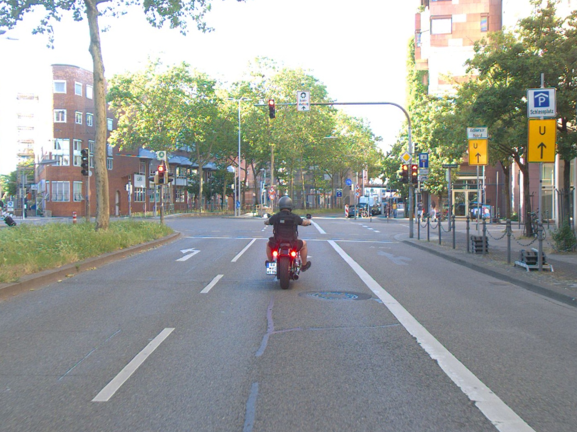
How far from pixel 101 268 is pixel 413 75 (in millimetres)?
61850

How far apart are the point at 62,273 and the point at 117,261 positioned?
3.61 meters

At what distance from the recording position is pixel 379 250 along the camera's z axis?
2143 centimetres

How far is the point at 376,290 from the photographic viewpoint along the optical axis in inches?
470

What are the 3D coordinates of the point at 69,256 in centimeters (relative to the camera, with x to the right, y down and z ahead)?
(-485, 86, 1503)

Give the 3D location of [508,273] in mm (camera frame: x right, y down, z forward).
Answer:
(4646, 1152, 14127)

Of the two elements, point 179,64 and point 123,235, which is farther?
point 179,64

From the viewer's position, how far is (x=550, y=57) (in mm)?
17181

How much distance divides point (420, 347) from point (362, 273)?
7.26 metres

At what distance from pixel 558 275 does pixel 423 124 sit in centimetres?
4695

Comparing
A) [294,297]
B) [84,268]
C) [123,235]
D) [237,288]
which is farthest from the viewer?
[123,235]

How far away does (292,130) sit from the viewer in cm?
7196

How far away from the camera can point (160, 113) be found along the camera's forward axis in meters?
69.9

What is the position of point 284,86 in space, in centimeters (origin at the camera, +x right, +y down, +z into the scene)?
(-42, -1263, 6833)

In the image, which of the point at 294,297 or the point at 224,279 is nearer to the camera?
the point at 294,297

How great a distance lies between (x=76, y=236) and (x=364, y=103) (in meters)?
15.6

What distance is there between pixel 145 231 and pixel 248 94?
1867 inches

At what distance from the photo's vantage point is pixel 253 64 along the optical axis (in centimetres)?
7156

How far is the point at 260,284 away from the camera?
12.8m

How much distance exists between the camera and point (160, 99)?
70.9m

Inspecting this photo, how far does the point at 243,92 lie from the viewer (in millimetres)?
69600

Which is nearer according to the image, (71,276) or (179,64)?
(71,276)

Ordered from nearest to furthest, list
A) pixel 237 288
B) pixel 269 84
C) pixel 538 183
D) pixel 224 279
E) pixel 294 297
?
pixel 294 297 → pixel 237 288 → pixel 224 279 → pixel 538 183 → pixel 269 84
